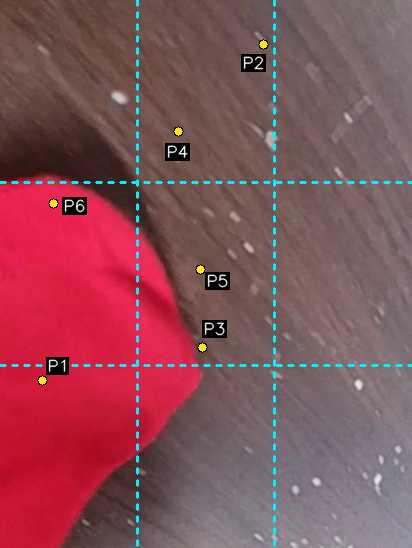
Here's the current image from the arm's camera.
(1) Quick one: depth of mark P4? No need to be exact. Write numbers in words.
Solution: Eleven centimetres
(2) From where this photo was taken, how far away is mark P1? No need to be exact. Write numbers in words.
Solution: Ten centimetres
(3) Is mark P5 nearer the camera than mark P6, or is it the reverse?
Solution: Mark P6
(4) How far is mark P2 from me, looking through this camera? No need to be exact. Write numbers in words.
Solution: Eleven centimetres
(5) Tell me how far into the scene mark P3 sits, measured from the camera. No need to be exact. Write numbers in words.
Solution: Thirteen centimetres
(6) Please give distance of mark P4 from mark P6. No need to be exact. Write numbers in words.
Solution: Three centimetres
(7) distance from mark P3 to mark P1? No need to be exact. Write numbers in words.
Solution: Four centimetres
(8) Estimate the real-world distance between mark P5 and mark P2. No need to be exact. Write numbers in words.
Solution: Six centimetres
